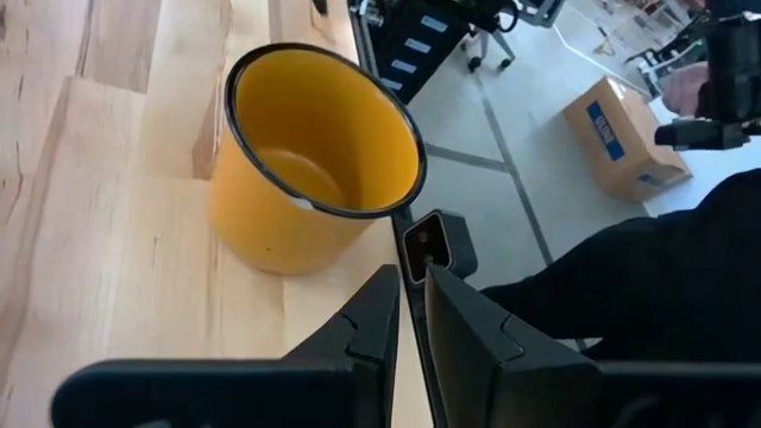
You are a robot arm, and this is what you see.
if the hand moves 400 mm straight ahead, does it still fall short of the amber mug
Return a boolean. Answer: False
The amber mug sideways from the fingers: how far? I need it in mm. Answer: 53 to the left
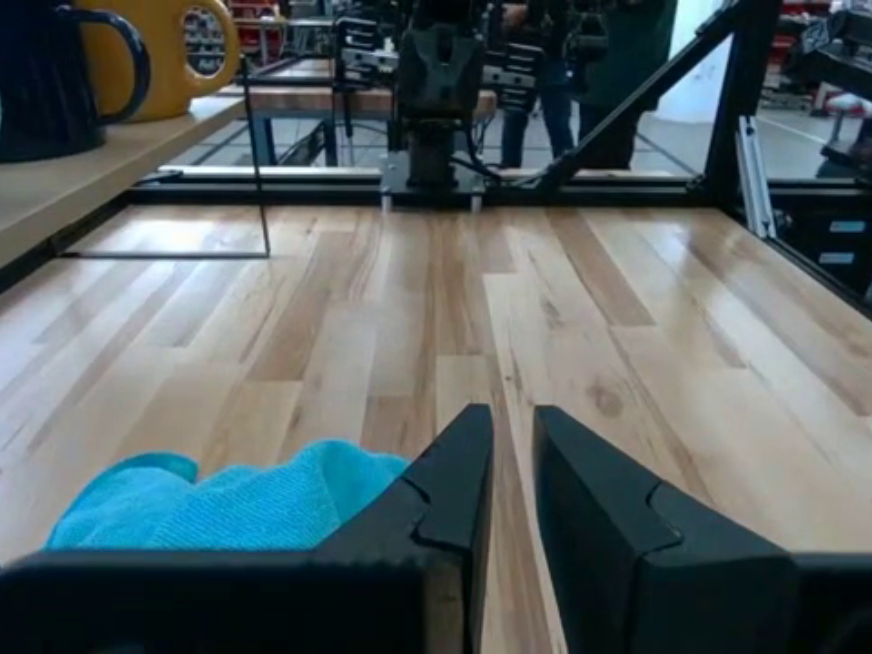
if the hand moves 100 mm straight ahead, does it still fall short of the black mug at (x=29, y=28)
Return a boolean. Answer: True
The amber mug at (x=178, y=84) sideways from the fingers: how far? I need it in mm. Answer: 215 to the left
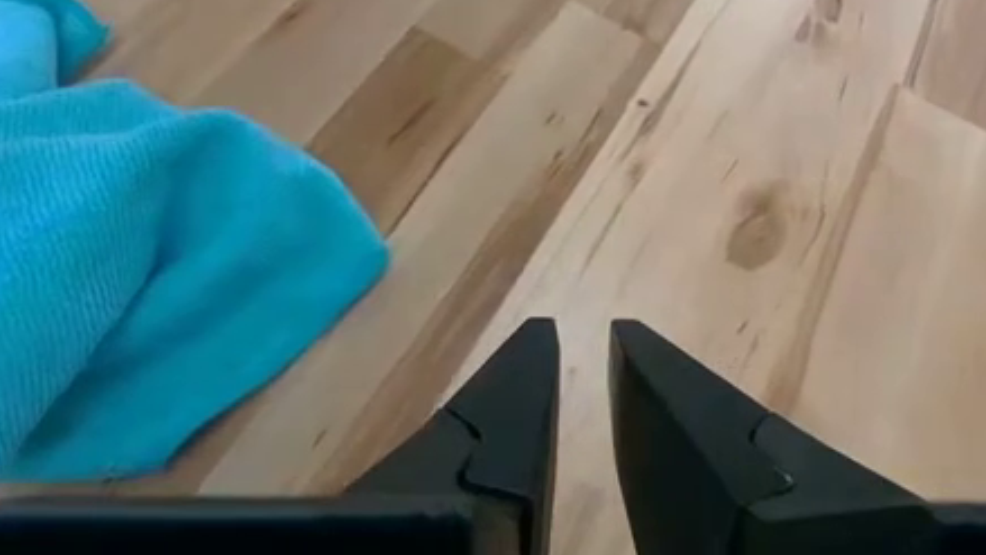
if the hand moves 100 mm straight ahead, does it still fall short of the blue-teal cloth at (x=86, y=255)
Return a boolean. Answer: False
The blue-teal cloth sideways from the fingers: how far? I need it in mm. Answer: 120 to the left
